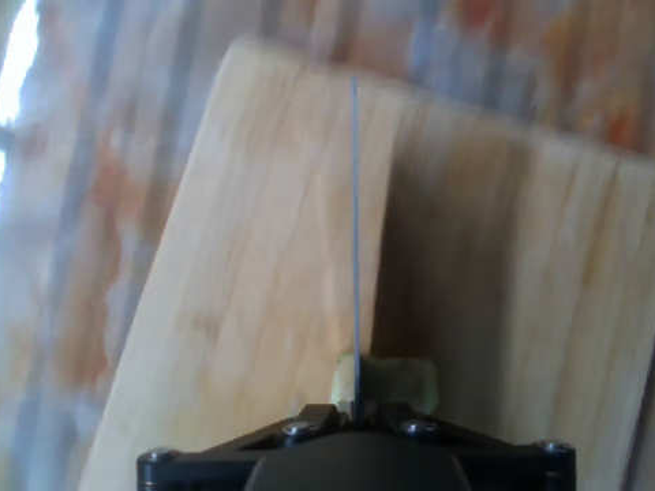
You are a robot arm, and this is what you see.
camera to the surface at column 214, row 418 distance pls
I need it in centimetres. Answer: 28.5
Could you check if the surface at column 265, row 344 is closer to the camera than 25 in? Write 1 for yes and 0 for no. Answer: 1
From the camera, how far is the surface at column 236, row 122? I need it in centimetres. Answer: 29.8
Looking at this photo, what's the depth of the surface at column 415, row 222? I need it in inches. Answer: 11.5
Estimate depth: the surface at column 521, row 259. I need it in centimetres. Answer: 28.8
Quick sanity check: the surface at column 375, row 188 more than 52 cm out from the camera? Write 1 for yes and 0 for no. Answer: 0
